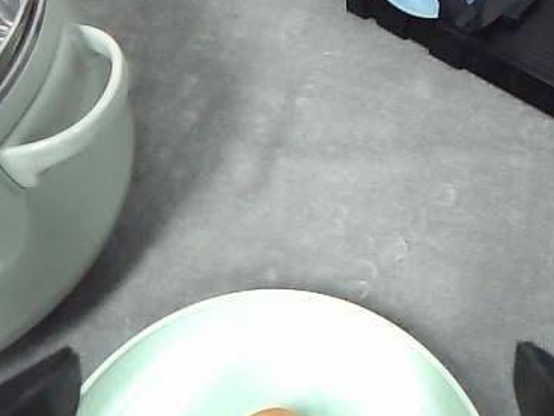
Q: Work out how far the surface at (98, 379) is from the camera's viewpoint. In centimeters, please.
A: 31.4
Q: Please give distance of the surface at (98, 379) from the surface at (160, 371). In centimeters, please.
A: 2.9
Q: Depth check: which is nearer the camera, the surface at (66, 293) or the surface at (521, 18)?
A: surface at (66, 293)
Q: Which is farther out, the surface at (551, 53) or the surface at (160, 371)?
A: surface at (551, 53)
